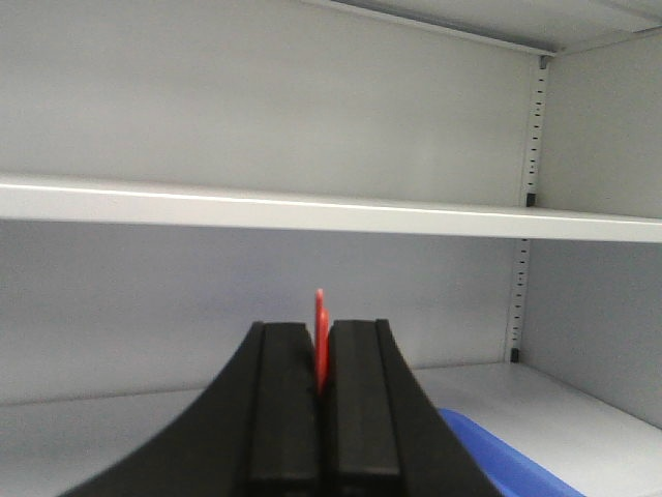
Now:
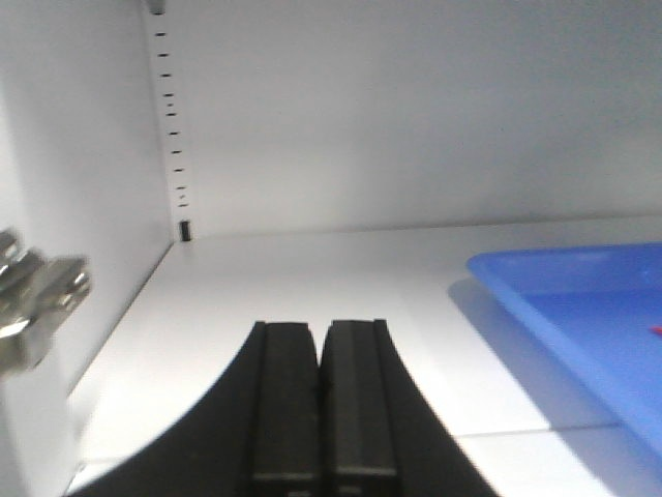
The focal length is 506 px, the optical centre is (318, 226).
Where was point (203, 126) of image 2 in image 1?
out of view
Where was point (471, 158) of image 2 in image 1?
[219, 332]
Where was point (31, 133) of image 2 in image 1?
out of view
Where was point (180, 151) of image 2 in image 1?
out of view
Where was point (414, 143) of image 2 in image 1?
[172, 319]
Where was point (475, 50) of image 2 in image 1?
[224, 249]
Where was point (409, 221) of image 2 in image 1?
[164, 385]
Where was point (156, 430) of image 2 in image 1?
out of view
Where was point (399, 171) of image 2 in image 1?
[158, 342]
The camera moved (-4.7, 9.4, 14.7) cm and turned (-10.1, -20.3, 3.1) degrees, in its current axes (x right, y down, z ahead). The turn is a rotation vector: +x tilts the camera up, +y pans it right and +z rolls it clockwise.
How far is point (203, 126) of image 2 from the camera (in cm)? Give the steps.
Match in image 1: out of view, so can't triangulate
Estimated depth: about 53.1 cm
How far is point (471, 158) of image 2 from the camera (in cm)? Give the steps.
Match in image 1: (219, 332)
Lens distortion: small
With the camera's turn undone = (219, 332) rotated by (10.1, 20.3, -3.1) degrees = (404, 240)
Shift in y = 240 - 158 = 82 px
Pixels from centre = 240 - 226 = 14 px
Depth = (focal length * move down - pixels from centre * move ahead) / shift = (506 * 9.4 - 14 * 14.7) / 82 = (4756.4 - 205.8) / 82 = 4550.6 / 82 = 55.5 cm
